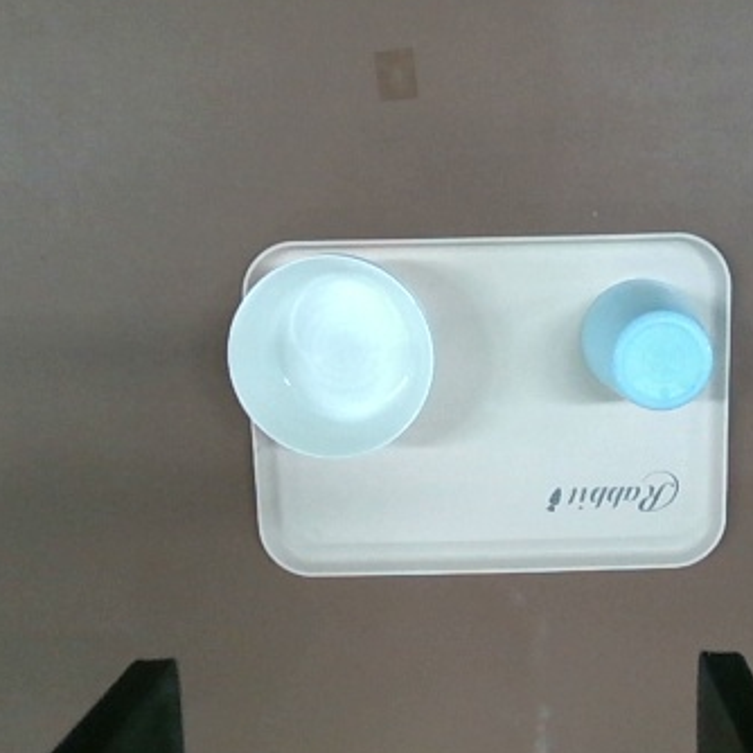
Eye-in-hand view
To grasp the blue cup at 663,359, the jaws have to slide right.
The image puts the blue cup at 663,359 at a depth of 457 mm.
Straight-line range from the fingertips to the tray at 470,501: 418 mm.
